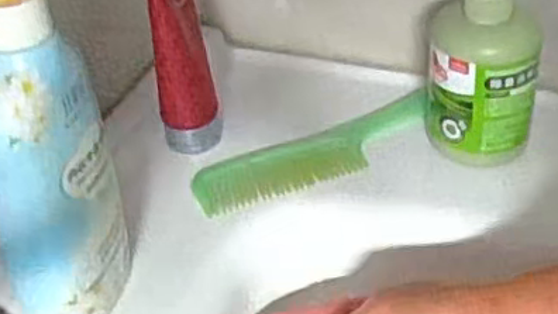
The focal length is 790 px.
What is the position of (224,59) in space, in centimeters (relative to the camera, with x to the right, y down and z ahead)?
(-4.4, -8.0, 65.5)

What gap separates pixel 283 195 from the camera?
510 millimetres

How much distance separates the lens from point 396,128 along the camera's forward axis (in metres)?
0.550

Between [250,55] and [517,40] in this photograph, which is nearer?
[517,40]

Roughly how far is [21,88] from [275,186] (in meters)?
0.198

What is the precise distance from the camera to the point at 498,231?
1.575ft

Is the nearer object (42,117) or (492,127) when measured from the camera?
(42,117)

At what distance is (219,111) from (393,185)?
0.414ft

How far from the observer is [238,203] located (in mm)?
504

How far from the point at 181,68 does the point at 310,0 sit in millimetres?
138

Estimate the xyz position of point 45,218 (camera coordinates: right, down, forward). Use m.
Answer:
(-0.108, 0.028, 0.390)

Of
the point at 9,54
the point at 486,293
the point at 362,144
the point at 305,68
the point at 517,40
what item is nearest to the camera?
the point at 9,54

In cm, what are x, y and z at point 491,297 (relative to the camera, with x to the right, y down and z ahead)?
(10.5, 7.0, 38.8)

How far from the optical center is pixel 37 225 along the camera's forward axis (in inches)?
15.40

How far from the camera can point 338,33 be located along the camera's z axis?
625mm

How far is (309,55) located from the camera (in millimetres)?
635

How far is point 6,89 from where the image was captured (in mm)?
348

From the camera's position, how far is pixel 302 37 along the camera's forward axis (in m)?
0.629

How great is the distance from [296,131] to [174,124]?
101mm

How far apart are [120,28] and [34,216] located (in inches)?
7.70

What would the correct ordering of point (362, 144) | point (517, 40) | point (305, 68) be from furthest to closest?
1. point (305, 68)
2. point (362, 144)
3. point (517, 40)

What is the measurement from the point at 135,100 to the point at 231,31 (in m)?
0.108

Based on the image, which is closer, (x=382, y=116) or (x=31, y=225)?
(x=31, y=225)
